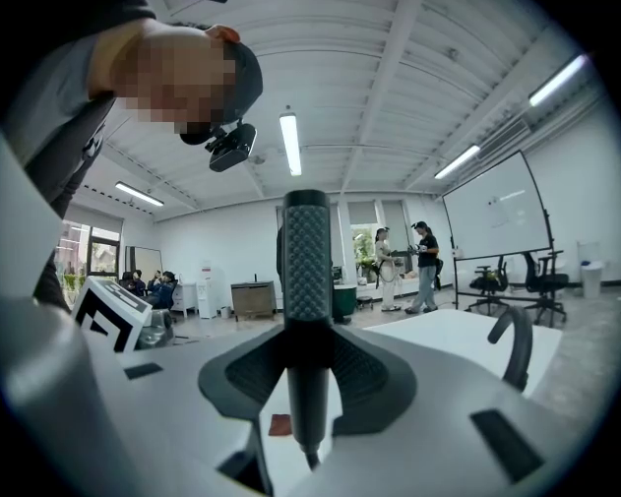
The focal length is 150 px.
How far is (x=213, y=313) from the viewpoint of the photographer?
2.741 meters

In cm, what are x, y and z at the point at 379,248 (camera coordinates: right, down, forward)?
(124.9, -0.1, 256.0)

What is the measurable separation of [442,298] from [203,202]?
19.330 ft

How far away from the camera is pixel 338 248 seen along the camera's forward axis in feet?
11.453

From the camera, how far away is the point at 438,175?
2341 millimetres

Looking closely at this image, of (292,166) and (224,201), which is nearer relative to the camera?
(292,166)

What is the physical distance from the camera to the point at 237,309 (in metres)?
2.576

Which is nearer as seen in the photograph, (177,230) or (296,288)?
(296,288)

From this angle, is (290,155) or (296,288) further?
(290,155)

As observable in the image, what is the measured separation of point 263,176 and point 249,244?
1.530 m

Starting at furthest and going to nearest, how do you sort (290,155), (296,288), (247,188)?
1. (247,188)
2. (290,155)
3. (296,288)

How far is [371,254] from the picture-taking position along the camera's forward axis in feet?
11.510

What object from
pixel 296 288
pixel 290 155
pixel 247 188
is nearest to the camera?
pixel 296 288

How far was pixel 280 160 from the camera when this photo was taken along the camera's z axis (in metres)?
2.384

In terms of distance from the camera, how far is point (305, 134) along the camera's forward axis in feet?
6.147

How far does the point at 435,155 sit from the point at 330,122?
208.0 cm

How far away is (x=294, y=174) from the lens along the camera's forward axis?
2317mm

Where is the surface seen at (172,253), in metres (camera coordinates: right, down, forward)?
(-3.725, 0.125, 3.177)

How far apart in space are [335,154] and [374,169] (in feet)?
3.369

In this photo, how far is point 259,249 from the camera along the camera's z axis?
3.301m

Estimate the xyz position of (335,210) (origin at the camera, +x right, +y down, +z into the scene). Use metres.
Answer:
(0.604, -0.943, 3.565)

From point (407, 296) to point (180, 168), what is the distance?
543.4cm

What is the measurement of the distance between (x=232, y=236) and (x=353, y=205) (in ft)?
9.938
